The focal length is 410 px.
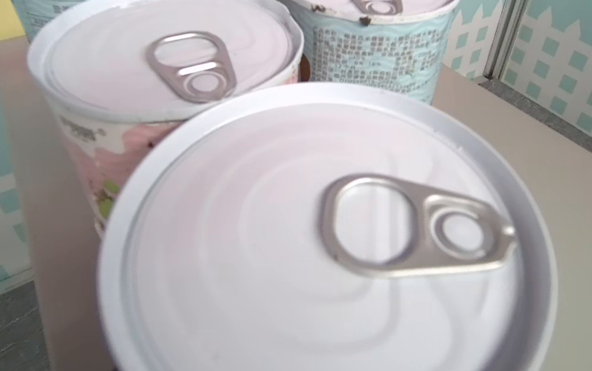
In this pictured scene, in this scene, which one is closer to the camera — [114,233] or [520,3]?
[114,233]

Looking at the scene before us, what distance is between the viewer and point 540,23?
0.761m

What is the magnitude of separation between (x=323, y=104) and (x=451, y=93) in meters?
0.134

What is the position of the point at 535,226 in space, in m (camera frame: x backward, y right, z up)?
(-0.071, 0.043, -0.007)

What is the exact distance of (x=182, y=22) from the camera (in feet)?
0.415

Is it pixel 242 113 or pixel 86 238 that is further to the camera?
pixel 86 238

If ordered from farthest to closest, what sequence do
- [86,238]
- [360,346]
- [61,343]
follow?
[86,238]
[61,343]
[360,346]

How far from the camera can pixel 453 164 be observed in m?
0.083

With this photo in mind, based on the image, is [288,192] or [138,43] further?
[138,43]

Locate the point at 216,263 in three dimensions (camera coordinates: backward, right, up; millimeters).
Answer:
(-68, -12, -11)

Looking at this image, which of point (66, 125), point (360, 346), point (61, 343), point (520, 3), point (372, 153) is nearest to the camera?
point (360, 346)

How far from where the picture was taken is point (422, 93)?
0.513ft

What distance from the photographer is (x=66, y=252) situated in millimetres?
145

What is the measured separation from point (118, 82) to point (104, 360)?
72 millimetres

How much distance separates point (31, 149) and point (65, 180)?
0.027 meters

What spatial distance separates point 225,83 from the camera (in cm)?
10.6

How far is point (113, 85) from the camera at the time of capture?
0.338 feet

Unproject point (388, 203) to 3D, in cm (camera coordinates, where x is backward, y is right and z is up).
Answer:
(-7.6, 1.7, -0.3)

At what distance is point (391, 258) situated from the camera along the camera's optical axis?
0.225ft

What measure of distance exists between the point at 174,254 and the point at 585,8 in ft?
2.889

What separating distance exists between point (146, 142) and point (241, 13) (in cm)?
5.7

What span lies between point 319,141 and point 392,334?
0.040m

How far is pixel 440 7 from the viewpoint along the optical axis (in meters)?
0.141
